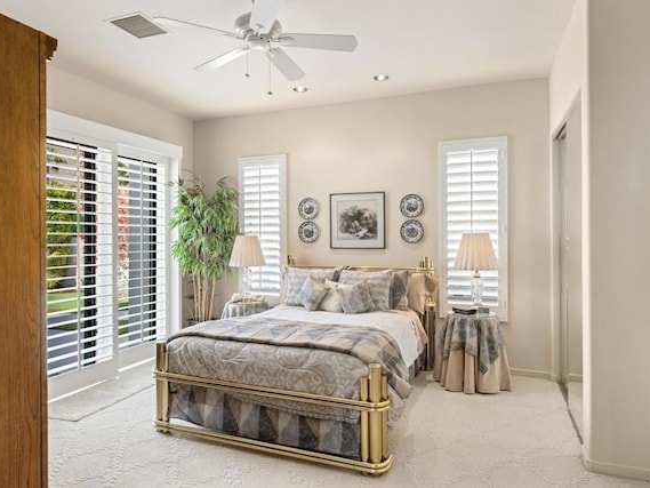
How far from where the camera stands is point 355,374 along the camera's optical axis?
8.86ft

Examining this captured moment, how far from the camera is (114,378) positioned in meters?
4.53

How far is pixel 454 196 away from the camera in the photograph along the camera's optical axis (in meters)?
4.64

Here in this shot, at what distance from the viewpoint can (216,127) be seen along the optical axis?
5829mm

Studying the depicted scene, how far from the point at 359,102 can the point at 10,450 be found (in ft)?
15.0

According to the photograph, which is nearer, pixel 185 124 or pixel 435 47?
pixel 435 47

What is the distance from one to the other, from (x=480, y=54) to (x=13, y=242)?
372 centimetres

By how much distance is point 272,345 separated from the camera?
3.01 meters

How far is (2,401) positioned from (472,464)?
8.21 ft

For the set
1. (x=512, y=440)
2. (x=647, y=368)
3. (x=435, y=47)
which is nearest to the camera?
(x=647, y=368)

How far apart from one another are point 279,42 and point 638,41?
212cm

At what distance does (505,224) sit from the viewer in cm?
446

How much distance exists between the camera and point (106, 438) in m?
3.16

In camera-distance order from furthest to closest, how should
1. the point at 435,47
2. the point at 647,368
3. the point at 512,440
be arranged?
1. the point at 435,47
2. the point at 512,440
3. the point at 647,368

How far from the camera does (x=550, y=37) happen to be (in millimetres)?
3461

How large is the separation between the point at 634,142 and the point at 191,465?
10.6ft

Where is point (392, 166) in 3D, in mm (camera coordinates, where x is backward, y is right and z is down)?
(-4924, 745, -858)

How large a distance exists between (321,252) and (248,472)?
2926mm

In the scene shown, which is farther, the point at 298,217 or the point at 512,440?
the point at 298,217

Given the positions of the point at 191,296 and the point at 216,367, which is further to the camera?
the point at 191,296

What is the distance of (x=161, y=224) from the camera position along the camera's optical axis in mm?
5359

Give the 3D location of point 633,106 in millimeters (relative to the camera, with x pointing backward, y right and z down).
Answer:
(-2531, 1769, -786)

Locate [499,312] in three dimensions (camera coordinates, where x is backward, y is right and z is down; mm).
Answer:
(-4475, 1762, 690)
